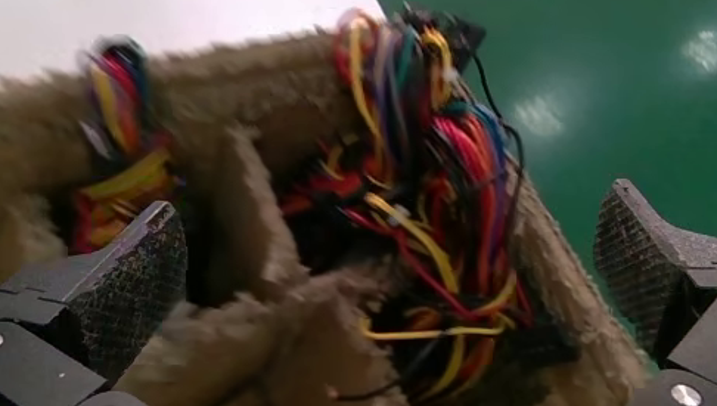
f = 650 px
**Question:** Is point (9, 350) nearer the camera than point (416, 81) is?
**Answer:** Yes

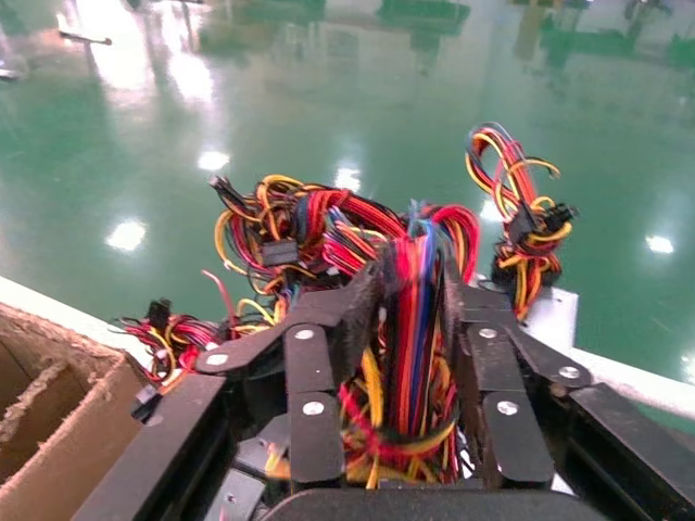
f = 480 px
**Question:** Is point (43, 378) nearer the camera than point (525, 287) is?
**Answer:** No

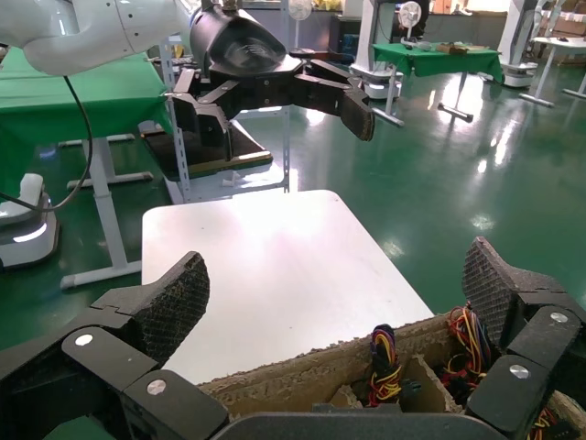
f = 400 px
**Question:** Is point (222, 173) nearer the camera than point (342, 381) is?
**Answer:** No

